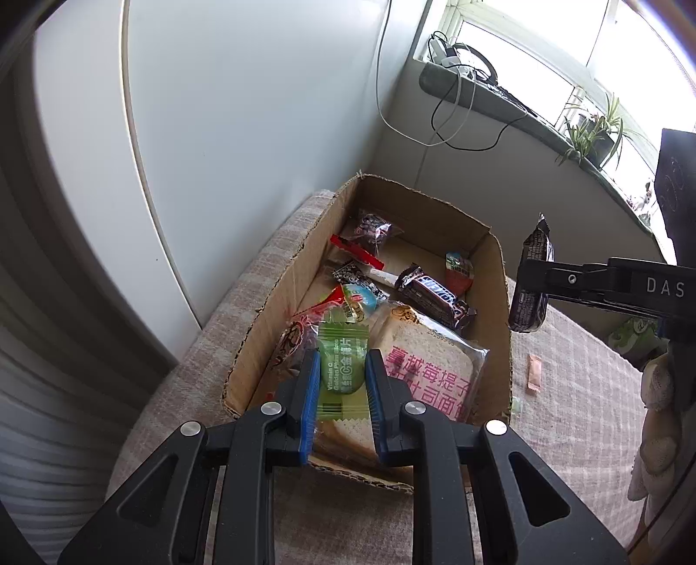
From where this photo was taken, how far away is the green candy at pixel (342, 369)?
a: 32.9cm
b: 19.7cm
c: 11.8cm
c
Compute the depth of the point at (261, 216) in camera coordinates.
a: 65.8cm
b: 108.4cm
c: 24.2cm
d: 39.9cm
c
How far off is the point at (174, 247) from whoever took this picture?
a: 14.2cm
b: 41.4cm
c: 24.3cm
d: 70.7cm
a
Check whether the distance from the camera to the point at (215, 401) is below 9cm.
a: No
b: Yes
a
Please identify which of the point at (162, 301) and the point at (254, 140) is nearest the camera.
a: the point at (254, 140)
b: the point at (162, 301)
b
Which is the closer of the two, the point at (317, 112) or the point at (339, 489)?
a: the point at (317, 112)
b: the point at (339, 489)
b
